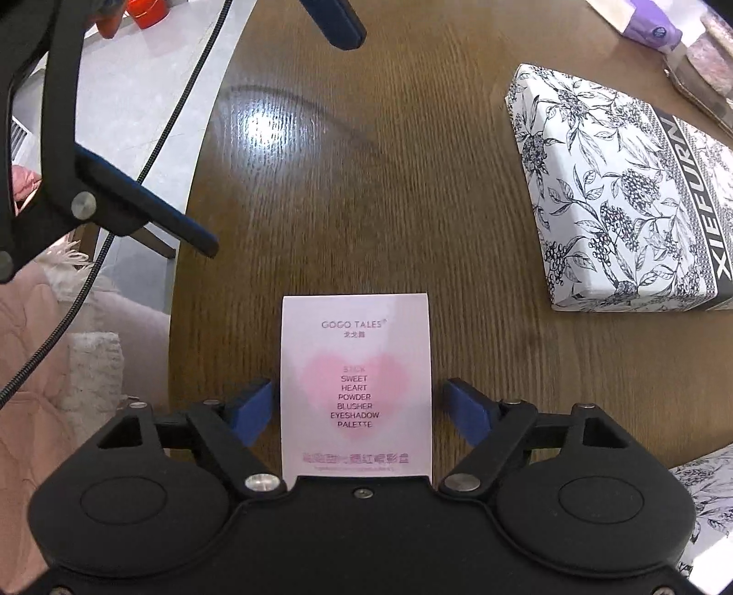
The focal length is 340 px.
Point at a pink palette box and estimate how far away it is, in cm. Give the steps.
Pixel: (357, 380)
Endpoints: (280, 391), (431, 388)
Apparent size = √((431 − 280)² + (391 − 388)²) = 151 px
True size ≈ 6.1 cm
Depth = focal length × true size ÷ apparent size = 340 × 6.1 ÷ 151 = 13.7 cm
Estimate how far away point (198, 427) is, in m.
0.07
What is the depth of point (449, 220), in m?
0.17
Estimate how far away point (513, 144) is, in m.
0.19
